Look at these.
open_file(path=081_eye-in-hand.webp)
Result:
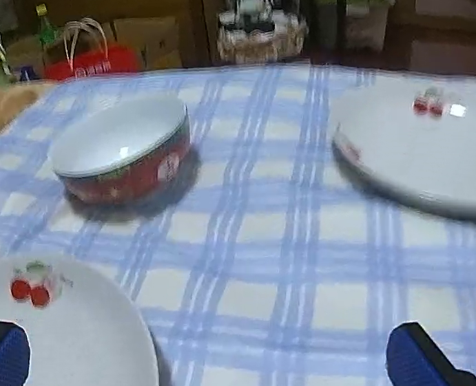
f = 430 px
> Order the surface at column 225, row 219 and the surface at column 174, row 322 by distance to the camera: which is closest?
surface at column 174, row 322
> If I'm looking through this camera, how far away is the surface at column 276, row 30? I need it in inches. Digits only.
48.2
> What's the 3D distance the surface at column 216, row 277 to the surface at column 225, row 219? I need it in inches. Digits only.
1.9
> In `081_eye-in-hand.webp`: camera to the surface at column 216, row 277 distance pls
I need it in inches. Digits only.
9.5
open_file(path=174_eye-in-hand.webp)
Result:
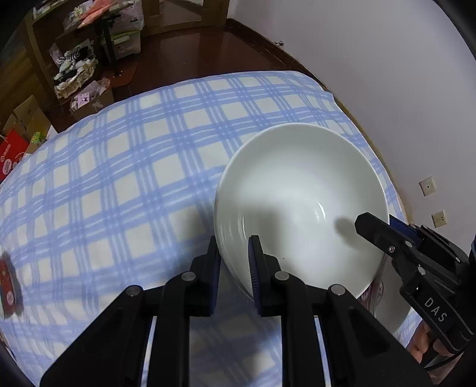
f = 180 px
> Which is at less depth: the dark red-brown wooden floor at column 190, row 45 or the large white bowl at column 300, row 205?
large white bowl
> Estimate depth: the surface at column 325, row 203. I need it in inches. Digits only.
6.1
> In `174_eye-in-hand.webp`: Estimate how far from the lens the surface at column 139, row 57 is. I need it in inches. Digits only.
34.6
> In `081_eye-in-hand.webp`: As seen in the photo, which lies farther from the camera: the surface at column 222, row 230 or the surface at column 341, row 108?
surface at column 341, row 108
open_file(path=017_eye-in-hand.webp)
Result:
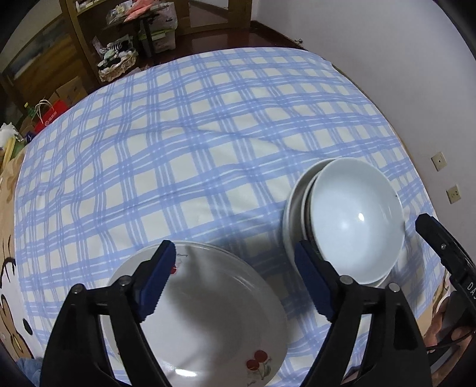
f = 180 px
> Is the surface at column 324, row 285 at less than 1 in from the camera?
No
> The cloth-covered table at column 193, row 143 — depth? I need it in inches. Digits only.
8.4
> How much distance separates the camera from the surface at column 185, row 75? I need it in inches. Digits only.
11.2
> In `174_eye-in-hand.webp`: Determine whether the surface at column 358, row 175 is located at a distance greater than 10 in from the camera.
No
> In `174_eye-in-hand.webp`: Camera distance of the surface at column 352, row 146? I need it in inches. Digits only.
4.9
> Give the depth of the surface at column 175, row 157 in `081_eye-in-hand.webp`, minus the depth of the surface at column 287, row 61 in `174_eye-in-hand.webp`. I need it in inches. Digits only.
-29.0
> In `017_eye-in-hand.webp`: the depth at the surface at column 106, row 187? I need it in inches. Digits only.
7.8
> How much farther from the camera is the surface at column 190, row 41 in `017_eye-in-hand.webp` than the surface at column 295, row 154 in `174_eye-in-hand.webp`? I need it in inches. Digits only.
41.5
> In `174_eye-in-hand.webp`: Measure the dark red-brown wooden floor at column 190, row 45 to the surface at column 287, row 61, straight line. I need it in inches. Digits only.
29.1
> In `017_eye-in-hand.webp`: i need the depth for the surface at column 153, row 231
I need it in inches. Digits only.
7.2
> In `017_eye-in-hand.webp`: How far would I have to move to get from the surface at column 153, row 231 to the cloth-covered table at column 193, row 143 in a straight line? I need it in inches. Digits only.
4.5
